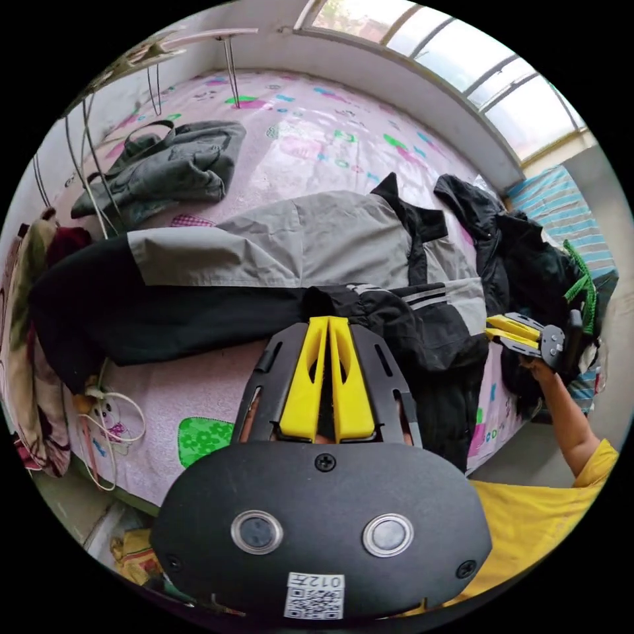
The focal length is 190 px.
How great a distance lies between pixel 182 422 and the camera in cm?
22.3

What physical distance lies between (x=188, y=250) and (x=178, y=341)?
4.62 inches

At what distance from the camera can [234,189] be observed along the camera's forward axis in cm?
30.7

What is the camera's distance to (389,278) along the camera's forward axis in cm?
35.6

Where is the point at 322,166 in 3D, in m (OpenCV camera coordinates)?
(0.008, -0.408, 0.387)

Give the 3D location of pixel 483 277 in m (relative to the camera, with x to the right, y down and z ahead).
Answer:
(0.581, -0.160, 0.492)

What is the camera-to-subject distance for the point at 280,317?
0.241m

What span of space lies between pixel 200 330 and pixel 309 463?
0.224 metres

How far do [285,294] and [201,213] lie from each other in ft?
0.825

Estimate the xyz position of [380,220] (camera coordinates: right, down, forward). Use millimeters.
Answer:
(122, -204, 328)

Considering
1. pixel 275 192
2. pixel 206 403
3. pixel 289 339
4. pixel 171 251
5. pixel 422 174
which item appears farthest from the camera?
pixel 422 174

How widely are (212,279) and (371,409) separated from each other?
247 millimetres

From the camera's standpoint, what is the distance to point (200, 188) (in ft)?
0.817

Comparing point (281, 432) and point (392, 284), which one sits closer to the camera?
point (281, 432)

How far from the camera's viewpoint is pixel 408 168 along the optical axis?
51.9 centimetres

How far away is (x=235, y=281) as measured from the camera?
0.236m

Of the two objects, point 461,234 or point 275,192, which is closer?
point 275,192

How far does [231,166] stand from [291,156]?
179mm

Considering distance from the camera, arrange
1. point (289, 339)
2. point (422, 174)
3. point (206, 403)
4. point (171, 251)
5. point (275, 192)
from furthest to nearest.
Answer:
point (422, 174) → point (275, 192) → point (206, 403) → point (171, 251) → point (289, 339)

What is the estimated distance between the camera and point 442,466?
41 mm

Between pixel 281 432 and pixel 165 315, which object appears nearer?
pixel 281 432

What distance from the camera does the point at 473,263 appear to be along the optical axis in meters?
0.534

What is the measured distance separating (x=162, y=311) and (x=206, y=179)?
9.71 inches
